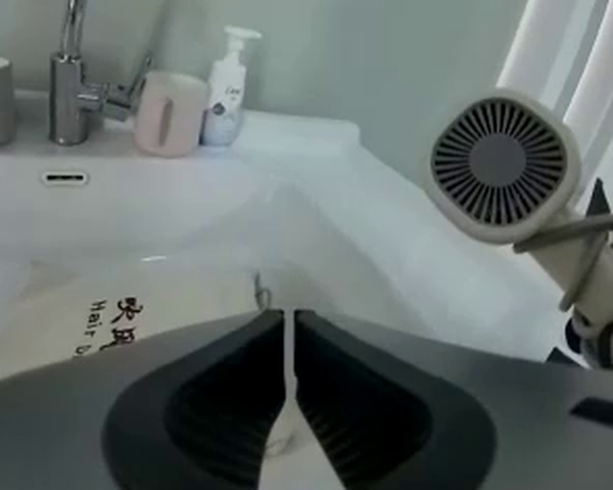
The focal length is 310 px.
Calculate the distance from the pink cup at <170, 116> to the chrome faucet at <69, 96>.
[A] 4 cm [B] 24 cm [C] 13 cm [D] 7 cm
C

Depth estimate for the small pump bottle at <228, 85>, please.
[A] 36 cm [B] 69 cm
A

In this picture, how far from the camera is the chrome faucet at <69, 96>?
[A] 44 cm [B] 27 cm
B

Tell me how far into the scene the bag at <108, 307> sits, measured from the camera.
[A] 52 cm [B] 16 cm [C] 29 cm
C

Which is closer to where the photo was taken from, the surface at <166, 187> or the pink cup at <170, 116>?
[A] the pink cup at <170, 116> [B] the surface at <166, 187>
A

Please determine how far apart the small pump bottle at <228, 85> and the bag at <108, 307> are.
[A] 51 cm [B] 30 cm
B

